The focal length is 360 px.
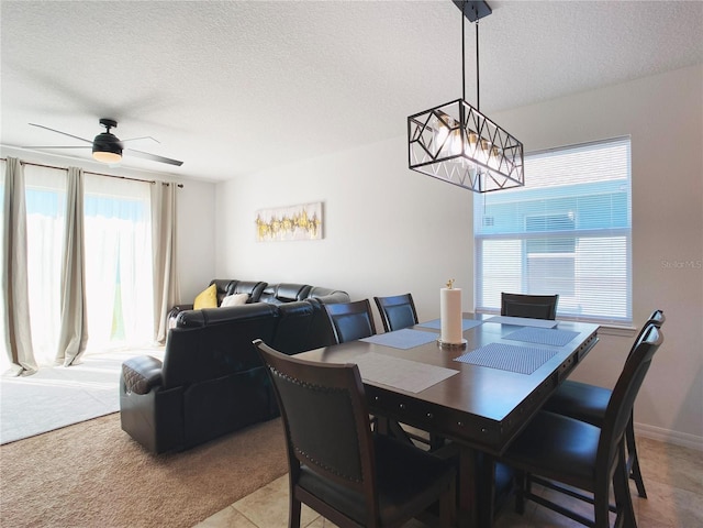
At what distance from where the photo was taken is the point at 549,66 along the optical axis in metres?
2.40

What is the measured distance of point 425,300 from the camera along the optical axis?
3.59m

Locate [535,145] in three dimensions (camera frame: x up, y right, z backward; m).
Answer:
(0.99, 1.55, -3.00)

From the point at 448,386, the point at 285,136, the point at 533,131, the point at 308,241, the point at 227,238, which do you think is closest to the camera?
the point at 448,386

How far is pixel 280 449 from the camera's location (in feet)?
7.84

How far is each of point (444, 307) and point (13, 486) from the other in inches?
102

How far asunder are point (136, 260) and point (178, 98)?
3038 mm

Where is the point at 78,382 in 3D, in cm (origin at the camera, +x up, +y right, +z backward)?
(-123, -284, -371)

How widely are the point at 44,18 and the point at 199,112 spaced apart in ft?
4.22

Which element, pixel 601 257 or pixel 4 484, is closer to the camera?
pixel 4 484

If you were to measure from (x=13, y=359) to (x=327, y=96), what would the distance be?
4485 mm

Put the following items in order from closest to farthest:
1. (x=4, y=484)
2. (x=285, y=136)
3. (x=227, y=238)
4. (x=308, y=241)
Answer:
1. (x=4, y=484)
2. (x=285, y=136)
3. (x=308, y=241)
4. (x=227, y=238)

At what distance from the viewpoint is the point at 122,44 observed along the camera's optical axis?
2.16m

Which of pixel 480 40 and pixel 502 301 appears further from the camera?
pixel 502 301

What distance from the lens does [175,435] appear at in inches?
88.6

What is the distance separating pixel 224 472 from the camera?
212 centimetres

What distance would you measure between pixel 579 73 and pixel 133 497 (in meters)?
3.81

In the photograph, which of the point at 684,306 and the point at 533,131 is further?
the point at 533,131

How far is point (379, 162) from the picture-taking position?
395 centimetres

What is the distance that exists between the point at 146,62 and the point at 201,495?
8.74 ft

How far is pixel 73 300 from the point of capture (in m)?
4.43

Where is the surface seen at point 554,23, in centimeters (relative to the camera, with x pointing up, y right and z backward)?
(132, 111, -196)

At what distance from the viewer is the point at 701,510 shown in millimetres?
1767
